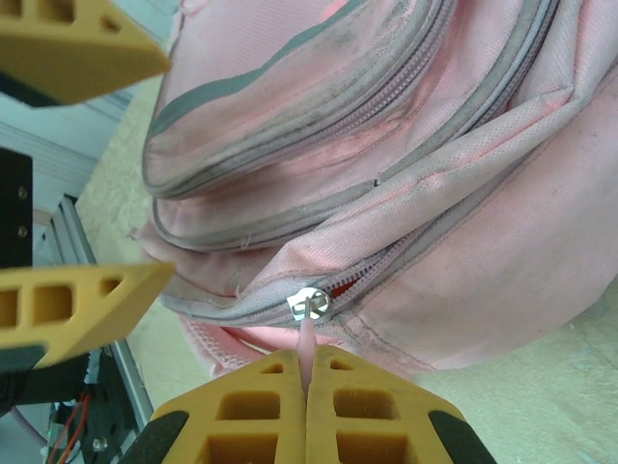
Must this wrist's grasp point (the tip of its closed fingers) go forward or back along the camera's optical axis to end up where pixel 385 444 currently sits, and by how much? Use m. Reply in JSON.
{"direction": "back", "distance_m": 0.034}

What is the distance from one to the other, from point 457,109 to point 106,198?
0.481 meters

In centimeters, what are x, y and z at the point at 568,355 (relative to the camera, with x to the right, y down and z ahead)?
(10.9, 5.2, 15.6)

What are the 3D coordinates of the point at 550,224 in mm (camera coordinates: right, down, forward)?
(75, -2, 115)

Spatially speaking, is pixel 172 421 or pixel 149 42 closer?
pixel 172 421

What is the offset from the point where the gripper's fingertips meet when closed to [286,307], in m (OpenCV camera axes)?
(-0.007, -0.010, 0.025)

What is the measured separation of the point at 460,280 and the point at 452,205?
0.024m

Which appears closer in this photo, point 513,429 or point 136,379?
point 513,429

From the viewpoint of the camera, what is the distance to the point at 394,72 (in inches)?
5.05

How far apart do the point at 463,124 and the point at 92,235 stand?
497 mm

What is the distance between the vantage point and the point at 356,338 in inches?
4.73

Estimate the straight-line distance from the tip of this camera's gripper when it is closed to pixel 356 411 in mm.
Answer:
22

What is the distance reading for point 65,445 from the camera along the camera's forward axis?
0.360 metres

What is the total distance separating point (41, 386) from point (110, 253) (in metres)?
0.154

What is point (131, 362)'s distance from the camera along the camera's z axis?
0.354 metres

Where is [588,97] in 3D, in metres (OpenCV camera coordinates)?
(0.075, -0.035, 0.101)

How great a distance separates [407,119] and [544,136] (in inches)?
1.73

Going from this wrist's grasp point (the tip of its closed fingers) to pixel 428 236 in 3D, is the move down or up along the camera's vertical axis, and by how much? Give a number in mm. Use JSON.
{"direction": "up", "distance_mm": 32}

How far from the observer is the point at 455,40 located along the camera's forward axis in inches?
4.93

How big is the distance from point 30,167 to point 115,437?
0.897 feet

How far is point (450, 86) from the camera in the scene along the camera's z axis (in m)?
0.124

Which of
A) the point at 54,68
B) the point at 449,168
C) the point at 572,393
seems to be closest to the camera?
the point at 449,168

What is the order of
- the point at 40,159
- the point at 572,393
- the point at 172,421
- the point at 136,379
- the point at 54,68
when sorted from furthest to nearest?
the point at 40,159, the point at 136,379, the point at 572,393, the point at 54,68, the point at 172,421

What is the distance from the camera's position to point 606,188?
112 millimetres

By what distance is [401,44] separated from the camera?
0.127m

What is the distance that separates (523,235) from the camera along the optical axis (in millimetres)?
115
